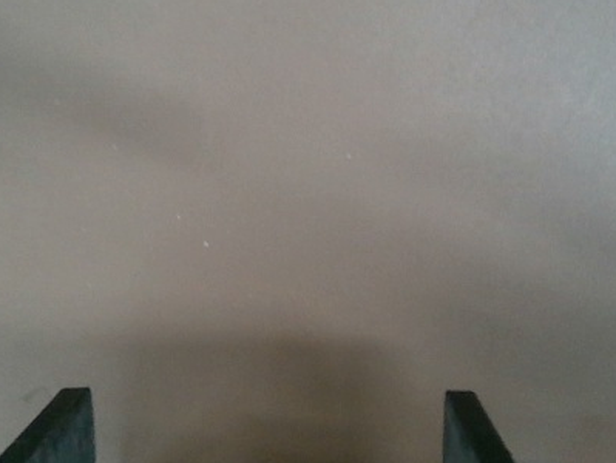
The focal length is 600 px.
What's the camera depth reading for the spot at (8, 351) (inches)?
Approximately 16.6 inches.
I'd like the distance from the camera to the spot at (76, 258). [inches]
Estimated at 15.6 inches.
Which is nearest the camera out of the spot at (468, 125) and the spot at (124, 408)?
the spot at (468, 125)
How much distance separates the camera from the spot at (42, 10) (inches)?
13.3 inches from the camera.
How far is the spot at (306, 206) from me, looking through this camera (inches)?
The depth is 15.4 inches.
